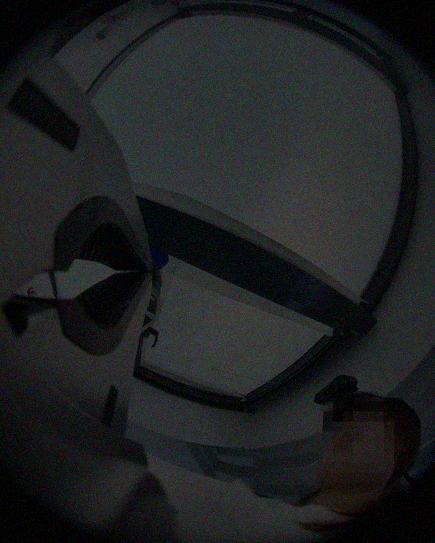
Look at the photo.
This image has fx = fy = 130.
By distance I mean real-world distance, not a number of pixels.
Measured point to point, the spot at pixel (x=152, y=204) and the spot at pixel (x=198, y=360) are 26.8 in apart.
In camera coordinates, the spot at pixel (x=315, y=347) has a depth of 16.7 in.
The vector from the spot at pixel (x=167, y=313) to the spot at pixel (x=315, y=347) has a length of 25.9 in.
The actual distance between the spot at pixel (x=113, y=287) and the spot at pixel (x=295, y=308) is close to 15.7 in.
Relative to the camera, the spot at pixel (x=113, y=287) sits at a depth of 3.2 in.
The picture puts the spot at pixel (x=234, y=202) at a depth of 12.0 in.
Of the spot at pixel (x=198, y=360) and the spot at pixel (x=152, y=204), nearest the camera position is the spot at pixel (x=152, y=204).
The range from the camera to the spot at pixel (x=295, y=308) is 12.6 in.
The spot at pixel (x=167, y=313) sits 19.2 in from the camera.
